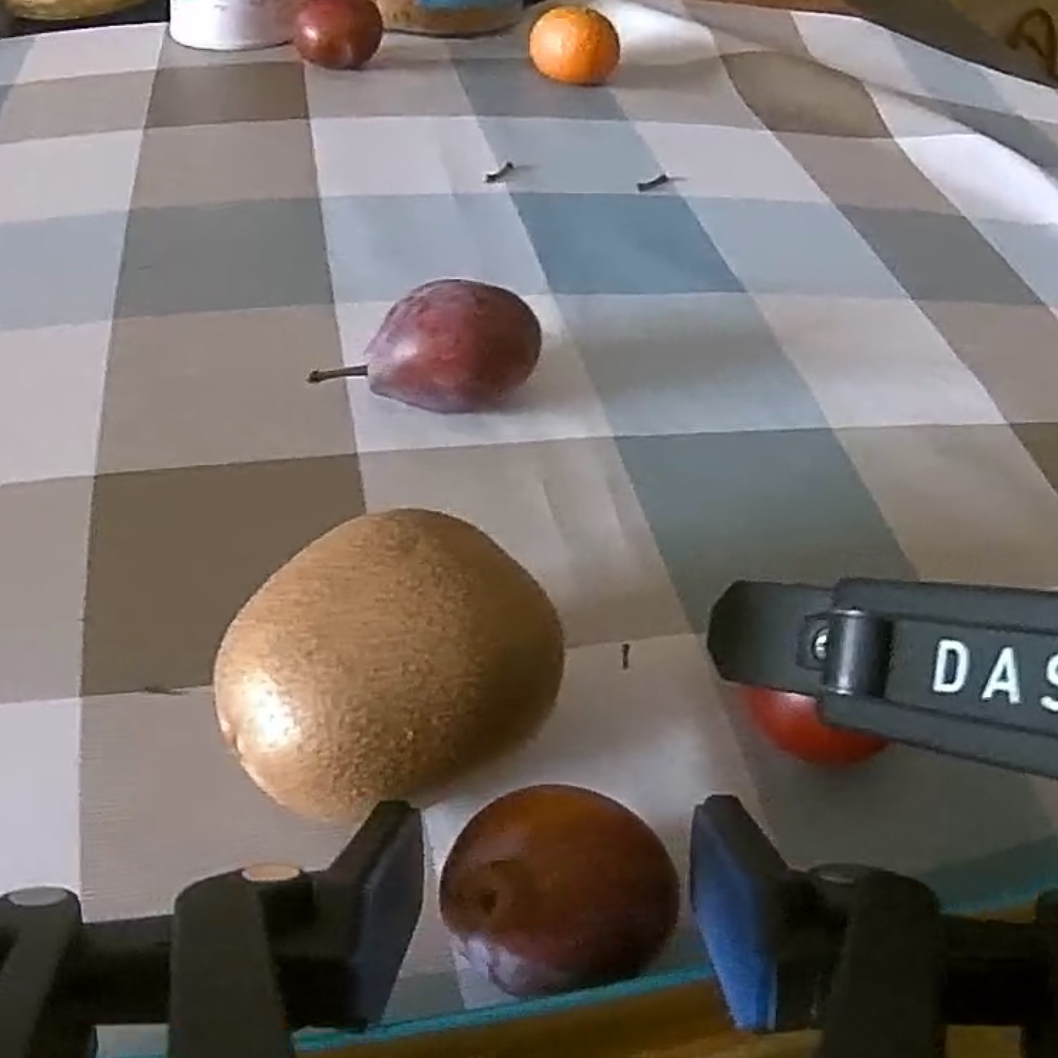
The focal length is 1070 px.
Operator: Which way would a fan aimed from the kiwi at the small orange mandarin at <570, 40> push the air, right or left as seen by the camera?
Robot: right
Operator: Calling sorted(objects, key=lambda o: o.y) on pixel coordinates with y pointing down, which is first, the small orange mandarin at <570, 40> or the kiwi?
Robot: the small orange mandarin
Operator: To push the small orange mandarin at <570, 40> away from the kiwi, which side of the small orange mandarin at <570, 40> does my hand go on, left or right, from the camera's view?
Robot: left
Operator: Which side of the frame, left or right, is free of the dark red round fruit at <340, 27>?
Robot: right
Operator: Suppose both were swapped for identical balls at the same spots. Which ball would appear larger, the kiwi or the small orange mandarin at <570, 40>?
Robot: the kiwi
